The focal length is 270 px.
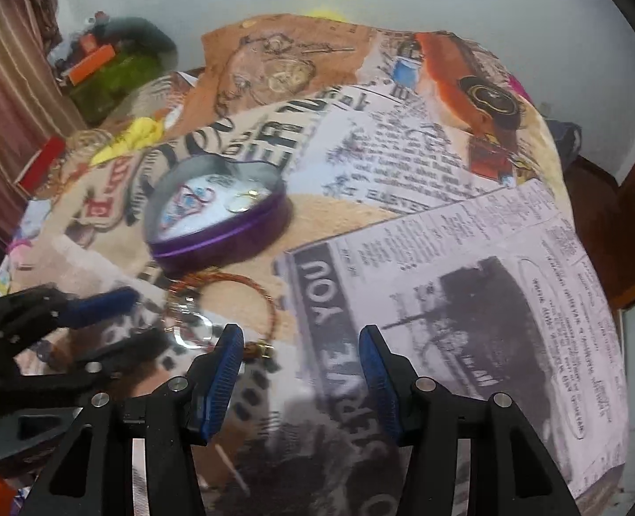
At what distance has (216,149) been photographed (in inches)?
10.88

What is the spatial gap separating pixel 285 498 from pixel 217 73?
65.7 centimetres

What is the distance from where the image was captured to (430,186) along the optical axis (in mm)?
199

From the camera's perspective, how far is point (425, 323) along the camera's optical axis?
139 mm

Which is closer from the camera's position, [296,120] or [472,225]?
[472,225]

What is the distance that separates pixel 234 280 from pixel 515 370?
176 millimetres

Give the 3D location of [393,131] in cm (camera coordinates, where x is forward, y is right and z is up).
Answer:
(23.3, 7.3, 12.0)

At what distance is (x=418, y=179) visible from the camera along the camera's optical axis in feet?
0.668

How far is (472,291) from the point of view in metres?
0.146

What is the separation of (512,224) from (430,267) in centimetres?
9.1

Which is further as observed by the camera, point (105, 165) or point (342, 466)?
point (105, 165)

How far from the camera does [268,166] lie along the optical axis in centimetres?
18.3

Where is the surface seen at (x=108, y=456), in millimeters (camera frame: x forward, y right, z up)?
(39, -51, -50)

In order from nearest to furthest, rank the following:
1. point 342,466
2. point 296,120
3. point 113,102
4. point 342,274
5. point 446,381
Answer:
point 342,466
point 446,381
point 342,274
point 296,120
point 113,102

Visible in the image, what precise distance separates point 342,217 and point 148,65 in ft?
5.779

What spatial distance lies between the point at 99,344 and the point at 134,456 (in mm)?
78

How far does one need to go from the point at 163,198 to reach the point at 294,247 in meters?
0.107

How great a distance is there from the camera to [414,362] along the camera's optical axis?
0.126 m

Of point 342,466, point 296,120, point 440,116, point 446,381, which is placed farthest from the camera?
point 440,116

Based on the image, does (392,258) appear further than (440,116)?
No

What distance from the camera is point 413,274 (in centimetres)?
15.6

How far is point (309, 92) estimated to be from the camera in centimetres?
40.2

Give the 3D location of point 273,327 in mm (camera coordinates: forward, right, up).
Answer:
(143, -23, -37)
